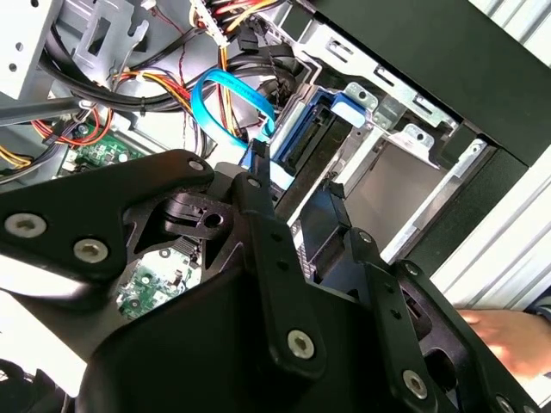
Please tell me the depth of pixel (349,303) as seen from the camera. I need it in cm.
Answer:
Around 9.1cm.
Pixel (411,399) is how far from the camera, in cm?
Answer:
6.4cm.
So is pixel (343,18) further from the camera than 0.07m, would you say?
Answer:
yes
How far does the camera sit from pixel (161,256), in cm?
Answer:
35.5cm or so.
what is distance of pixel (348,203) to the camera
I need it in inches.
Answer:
Somewhere near 13.2in.
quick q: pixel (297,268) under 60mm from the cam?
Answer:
no
